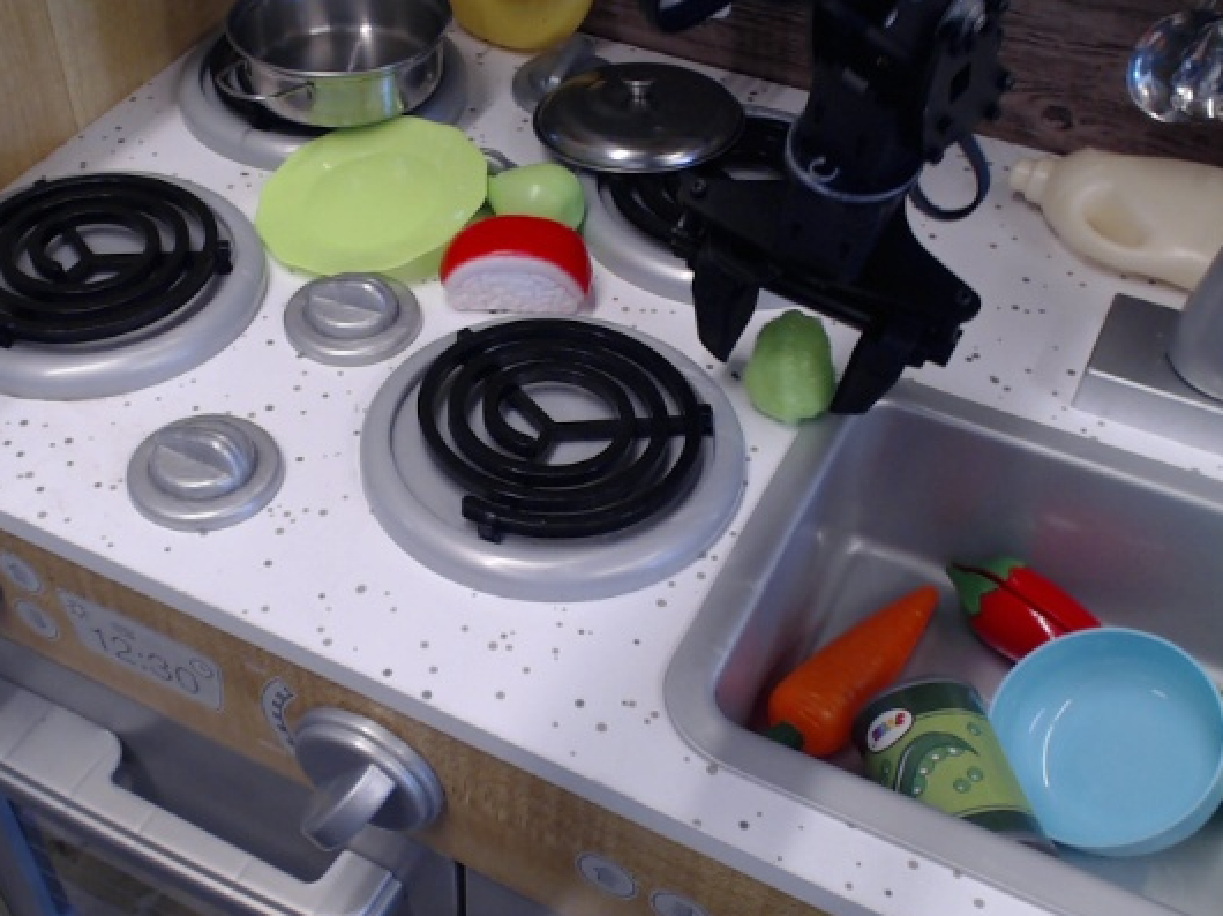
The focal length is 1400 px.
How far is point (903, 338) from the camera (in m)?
0.451
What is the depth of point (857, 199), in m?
0.403
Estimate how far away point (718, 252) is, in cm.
46.7
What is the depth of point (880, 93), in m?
0.377
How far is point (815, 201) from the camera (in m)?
0.423
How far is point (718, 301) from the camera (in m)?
0.479
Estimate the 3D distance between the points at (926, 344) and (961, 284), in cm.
2.4
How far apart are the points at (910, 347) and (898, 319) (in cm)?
1.0
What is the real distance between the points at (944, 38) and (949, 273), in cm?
11.4
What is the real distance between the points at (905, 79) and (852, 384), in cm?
12.6
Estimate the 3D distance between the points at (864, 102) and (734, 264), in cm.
9.5
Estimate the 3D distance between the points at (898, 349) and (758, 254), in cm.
5.7
